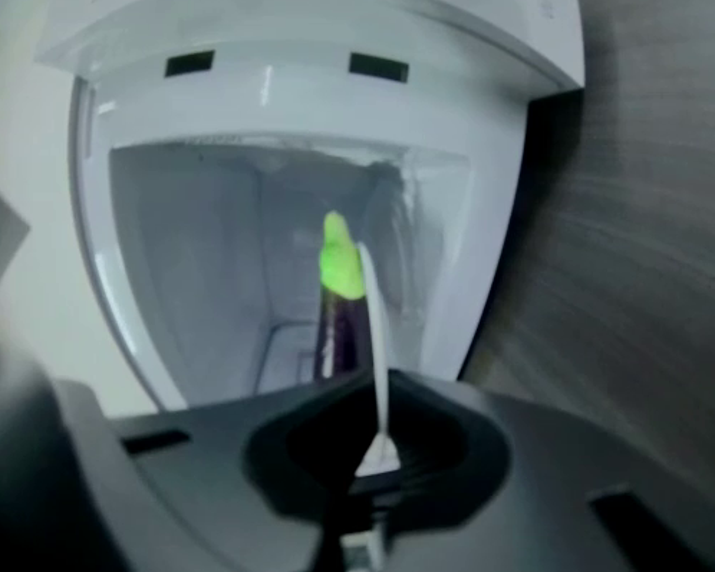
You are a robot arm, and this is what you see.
A string stretched from the open microwave @ (x=493, y=120) to the point at (x=353, y=181) would measure 25.6 centimetres.
From the lens, the open microwave @ (x=493, y=120) is about 7.4 centimetres away.
The z-distance from the camera to the point at (x=234, y=306) is 27.8 centimetres.
Seen from the camera, the point at (x=292, y=283) lies at a depth of 37.2 centimetres.
Relative to the camera, the point at (x=421, y=86) sits at a depth of 6.6 centimetres.
Of the two, the point at (x=560, y=349) and the point at (x=353, y=181), the farther is the point at (x=353, y=181).
